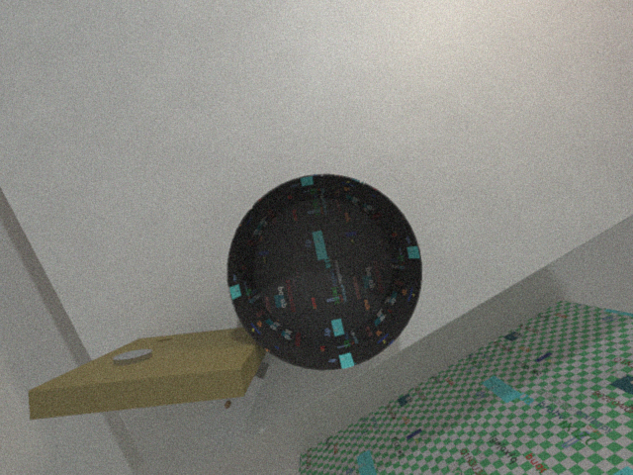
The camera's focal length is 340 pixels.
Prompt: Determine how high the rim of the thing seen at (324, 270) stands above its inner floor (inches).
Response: 4.3

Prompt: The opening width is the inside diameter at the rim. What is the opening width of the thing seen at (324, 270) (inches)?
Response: 8.3

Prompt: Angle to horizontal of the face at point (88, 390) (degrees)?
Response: 0

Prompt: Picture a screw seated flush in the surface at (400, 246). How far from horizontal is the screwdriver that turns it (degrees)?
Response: 4

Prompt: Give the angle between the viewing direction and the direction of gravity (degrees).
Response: 3

